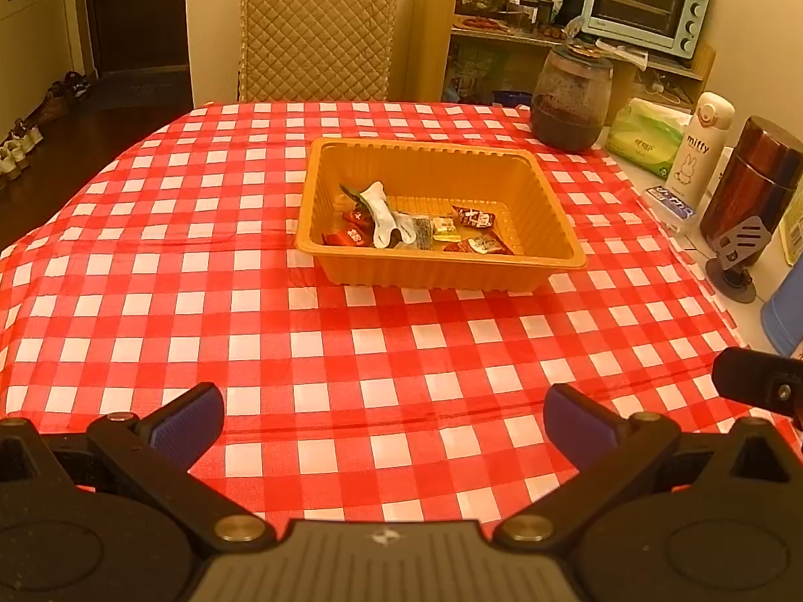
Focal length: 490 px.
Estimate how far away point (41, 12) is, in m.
2.027
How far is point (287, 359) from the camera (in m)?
0.408
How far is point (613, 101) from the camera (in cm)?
132.5
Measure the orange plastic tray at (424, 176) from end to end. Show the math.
Physical size ~ 27.3 cm
Opposite edges: (300, 209), (568, 221)
Size in the image = sqrt((568 - 300)**2 + (221 - 209)**2) = 268 px
